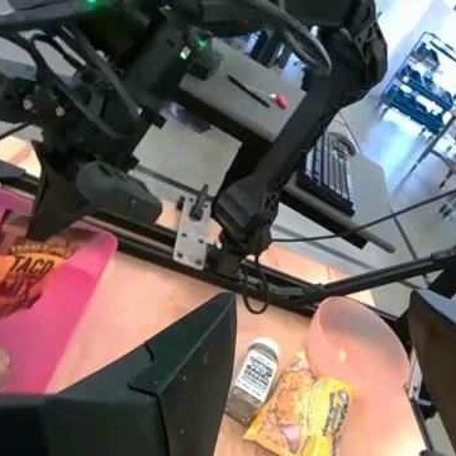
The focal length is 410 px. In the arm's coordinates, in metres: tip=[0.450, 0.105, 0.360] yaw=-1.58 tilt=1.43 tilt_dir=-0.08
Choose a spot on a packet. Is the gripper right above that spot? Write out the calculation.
Packet: at (20, 261)
Where the gripper would land: below the picture
Error right in the picture ≈ -0.152 m
Error up in the picture ≈ 0.202 m
Picture right, in the arm's axes = (cos(yaw), sin(yaw)) = (cos(-1.58), sin(-1.58)) = (-0.009, -1.000)
Picture up, in the arm's axes = (-sin(yaw), cos(yaw)) = (1.000, -0.009)
Move = error right × picture right + error up × picture up = -0.152 × (-0.009, -1.000) + 0.202 × (1.000, -0.009) = (0.203, 0.150) m
Target = tip + move = (0.450, 0.105) + (0.203, 0.150) = (0.653, 0.255) m
Length of the move = √(0.203² + 0.150²) = 0.252 m
Lined up (within 0.02 m)? 0.252 ≥ 0.02, so no
